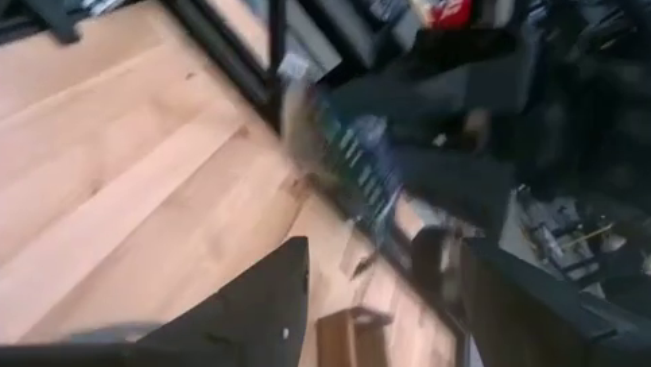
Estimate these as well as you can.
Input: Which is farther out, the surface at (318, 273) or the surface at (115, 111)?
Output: surface at (318, 273)
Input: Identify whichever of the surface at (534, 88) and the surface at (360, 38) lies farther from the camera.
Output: surface at (360, 38)
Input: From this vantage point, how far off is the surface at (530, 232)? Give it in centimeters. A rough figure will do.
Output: 470
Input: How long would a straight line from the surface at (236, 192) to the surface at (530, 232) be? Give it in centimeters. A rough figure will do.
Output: 482
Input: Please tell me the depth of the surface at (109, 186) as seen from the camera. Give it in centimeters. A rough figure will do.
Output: 42
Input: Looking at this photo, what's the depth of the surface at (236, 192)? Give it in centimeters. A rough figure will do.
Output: 54
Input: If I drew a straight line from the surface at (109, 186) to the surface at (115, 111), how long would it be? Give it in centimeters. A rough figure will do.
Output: 9
